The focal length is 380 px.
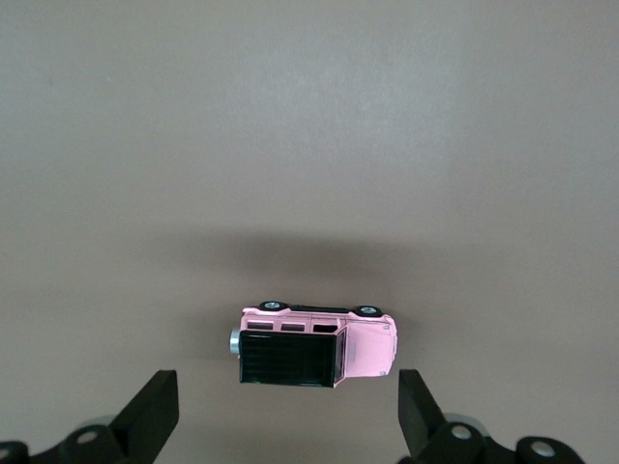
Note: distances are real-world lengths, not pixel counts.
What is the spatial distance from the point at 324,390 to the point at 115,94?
30.2 centimetres

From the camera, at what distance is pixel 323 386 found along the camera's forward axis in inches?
10.90

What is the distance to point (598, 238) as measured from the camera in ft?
0.98

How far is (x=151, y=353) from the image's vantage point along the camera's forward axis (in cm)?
33.2

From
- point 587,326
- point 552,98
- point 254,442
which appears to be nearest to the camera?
point 552,98

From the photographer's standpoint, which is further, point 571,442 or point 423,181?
point 571,442

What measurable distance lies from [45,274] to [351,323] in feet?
0.87

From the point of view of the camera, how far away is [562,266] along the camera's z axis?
0.30 metres

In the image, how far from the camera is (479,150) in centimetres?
29.0

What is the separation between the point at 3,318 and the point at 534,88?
18.92 inches

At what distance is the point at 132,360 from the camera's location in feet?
1.09

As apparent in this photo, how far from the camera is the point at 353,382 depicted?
33.2cm

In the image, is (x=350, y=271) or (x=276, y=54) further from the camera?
(x=350, y=271)

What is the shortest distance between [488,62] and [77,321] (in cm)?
39.9

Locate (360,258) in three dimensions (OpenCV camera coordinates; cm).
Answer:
(3.9, 1.8, 31.0)

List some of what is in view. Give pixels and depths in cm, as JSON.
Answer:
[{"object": "jeep", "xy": [360, 339], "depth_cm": 29.0}]

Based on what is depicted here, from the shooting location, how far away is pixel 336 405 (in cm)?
33.7

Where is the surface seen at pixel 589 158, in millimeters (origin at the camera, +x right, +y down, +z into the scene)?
(214, -61, 287)
